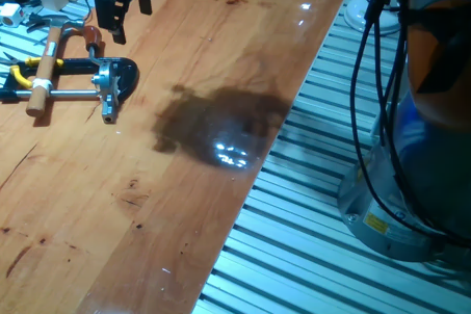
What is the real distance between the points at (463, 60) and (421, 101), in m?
0.063
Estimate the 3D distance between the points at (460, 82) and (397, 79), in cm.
8.4
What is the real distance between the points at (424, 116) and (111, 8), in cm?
46.8
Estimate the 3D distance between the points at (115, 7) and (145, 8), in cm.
9.9
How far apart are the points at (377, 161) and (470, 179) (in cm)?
12.0
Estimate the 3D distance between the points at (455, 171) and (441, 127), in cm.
16.1
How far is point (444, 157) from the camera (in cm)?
64.9
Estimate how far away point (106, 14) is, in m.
0.740
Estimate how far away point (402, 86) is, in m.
0.548
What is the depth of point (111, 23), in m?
0.750
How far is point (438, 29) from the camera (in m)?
0.485
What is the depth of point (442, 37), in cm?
48.4
